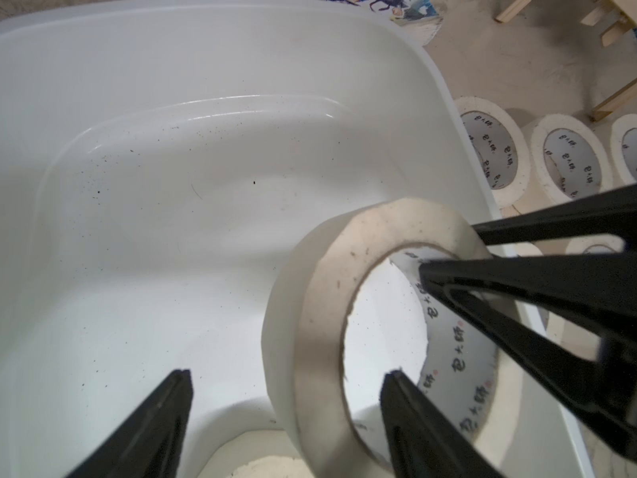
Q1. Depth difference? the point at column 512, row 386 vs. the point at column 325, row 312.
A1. 3.9 cm farther.

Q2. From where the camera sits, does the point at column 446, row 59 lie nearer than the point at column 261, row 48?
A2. nope

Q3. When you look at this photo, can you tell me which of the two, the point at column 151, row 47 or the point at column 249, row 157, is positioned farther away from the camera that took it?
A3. Farther: the point at column 249, row 157

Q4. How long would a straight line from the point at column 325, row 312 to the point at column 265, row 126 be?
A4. I'd say 20.8 cm.

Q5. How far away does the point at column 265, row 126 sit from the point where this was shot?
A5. Roughly 24.6 cm from the viewpoint.

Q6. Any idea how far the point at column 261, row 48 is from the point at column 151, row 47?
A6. About 7.6 cm apart.

